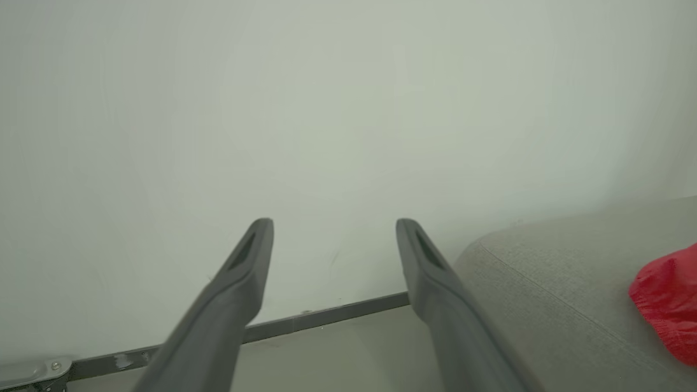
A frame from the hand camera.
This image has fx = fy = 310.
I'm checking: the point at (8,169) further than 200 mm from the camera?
Yes
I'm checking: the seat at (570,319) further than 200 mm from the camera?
Yes
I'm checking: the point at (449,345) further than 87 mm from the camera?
No
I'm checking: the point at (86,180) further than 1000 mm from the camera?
No
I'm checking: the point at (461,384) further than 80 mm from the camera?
No
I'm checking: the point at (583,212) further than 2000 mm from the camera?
No
